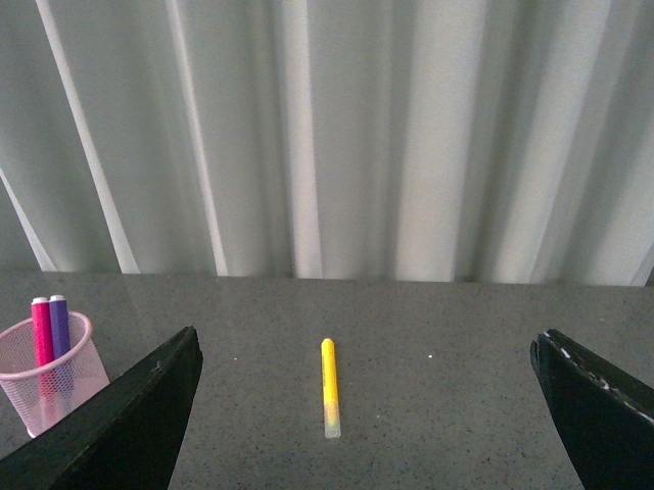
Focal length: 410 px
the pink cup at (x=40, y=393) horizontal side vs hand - left
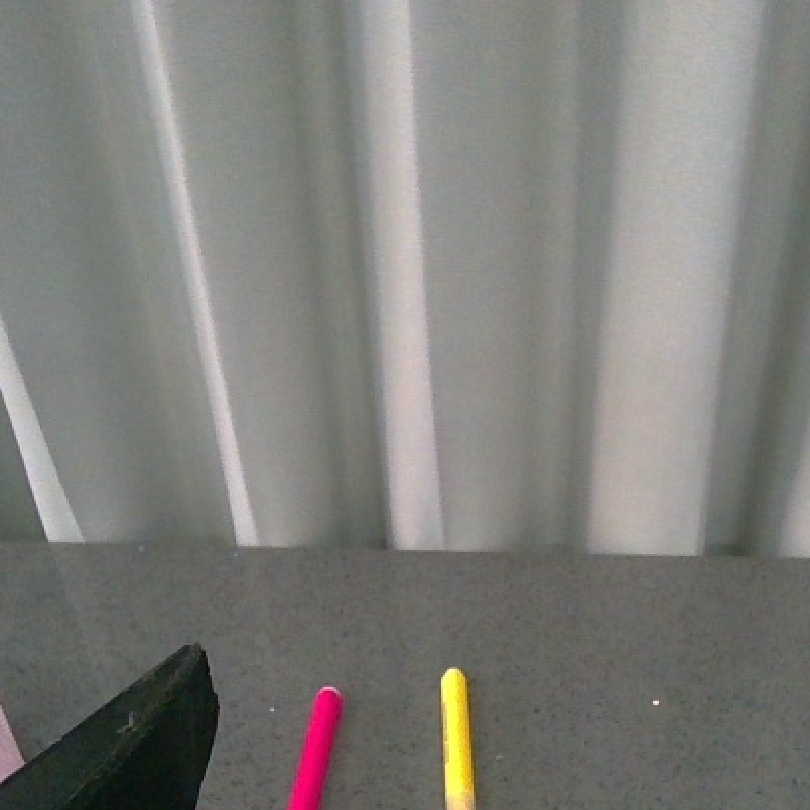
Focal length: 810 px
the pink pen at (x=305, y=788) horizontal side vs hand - left
